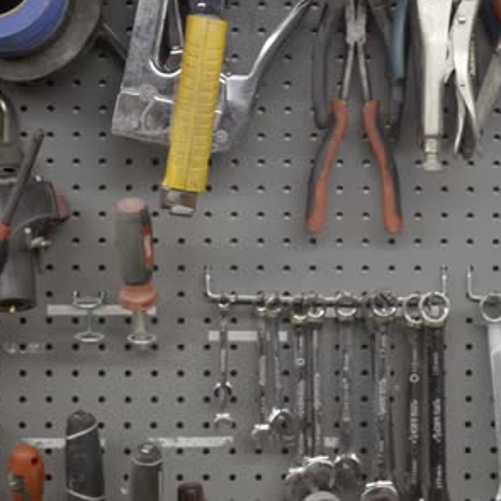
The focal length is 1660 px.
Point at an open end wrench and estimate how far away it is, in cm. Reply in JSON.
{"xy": [347, 416], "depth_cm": 147.0}
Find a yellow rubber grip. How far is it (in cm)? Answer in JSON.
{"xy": [196, 106], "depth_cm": 134.0}
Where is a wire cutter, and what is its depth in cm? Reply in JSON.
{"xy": [342, 126], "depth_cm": 143.5}
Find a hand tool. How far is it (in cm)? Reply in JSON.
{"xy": [29, 206], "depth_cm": 140.2}
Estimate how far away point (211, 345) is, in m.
1.473
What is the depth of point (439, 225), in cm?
148.2
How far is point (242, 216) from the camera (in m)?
1.471
